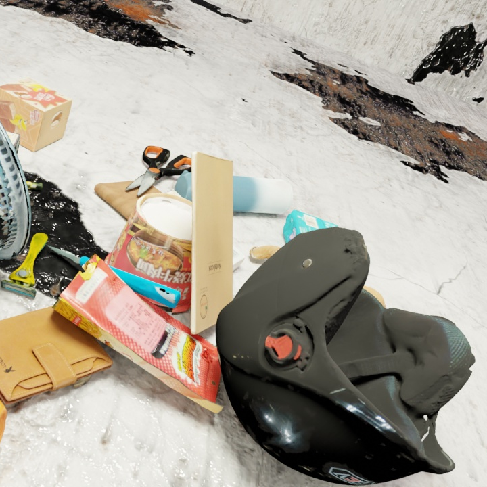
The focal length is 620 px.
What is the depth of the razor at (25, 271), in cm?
77.9
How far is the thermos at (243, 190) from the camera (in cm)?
106.9
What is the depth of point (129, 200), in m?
0.98
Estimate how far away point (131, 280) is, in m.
0.76
